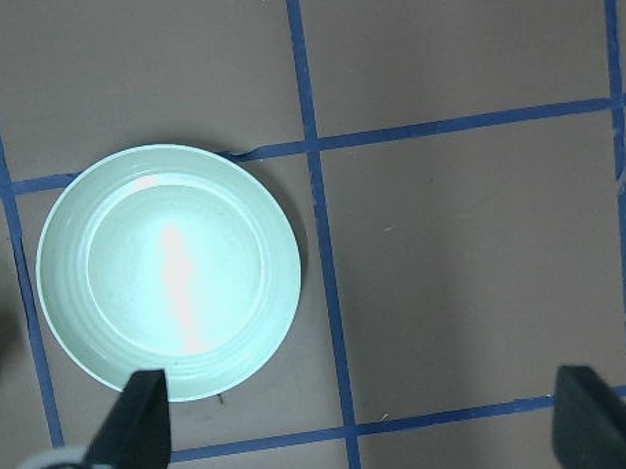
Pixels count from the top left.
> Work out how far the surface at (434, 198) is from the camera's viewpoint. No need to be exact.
About 50 centimeters.
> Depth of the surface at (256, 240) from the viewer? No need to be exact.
About 50 centimeters.
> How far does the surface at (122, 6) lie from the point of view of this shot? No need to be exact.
About 48 centimeters.
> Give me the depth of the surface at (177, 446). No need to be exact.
About 53 centimeters.
